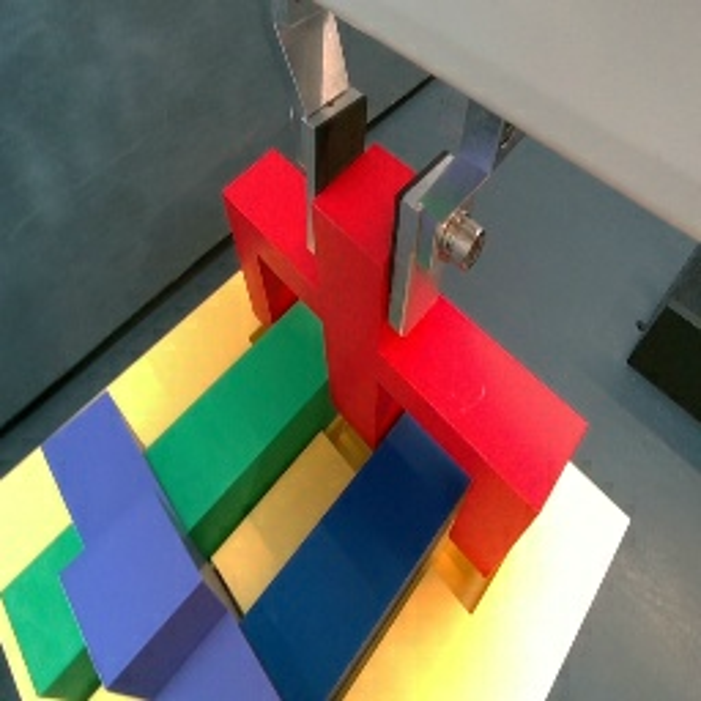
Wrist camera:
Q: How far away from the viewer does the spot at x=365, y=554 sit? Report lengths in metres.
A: Roughly 0.169 m from the viewpoint.
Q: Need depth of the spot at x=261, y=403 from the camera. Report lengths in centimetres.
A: The depth is 19.9 cm.
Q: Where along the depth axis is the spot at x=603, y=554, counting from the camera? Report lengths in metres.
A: Roughly 0.194 m from the viewpoint.
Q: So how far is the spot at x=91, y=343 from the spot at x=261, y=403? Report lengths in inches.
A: Around 6.9 in.
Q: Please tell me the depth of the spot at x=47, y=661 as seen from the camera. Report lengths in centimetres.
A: The camera is 15.5 cm from the spot at x=47, y=661.
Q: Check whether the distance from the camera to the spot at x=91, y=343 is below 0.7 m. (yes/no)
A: yes
